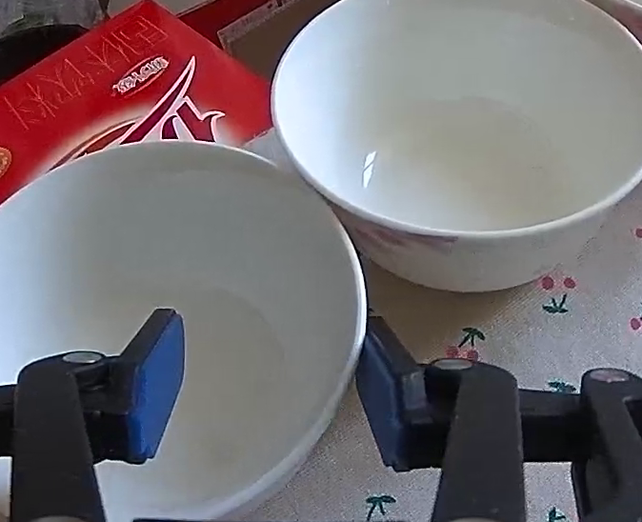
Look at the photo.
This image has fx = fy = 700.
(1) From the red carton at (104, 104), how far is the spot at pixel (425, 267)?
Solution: about 39.1 cm
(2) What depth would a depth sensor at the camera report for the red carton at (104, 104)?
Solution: about 50.9 cm
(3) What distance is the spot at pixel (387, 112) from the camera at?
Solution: about 23.3 cm
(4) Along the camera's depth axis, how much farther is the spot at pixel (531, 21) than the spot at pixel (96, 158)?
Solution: about 4.4 cm
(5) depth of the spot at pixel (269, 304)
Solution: about 17.1 cm
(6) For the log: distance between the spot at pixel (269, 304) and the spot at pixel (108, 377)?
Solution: about 6.9 cm
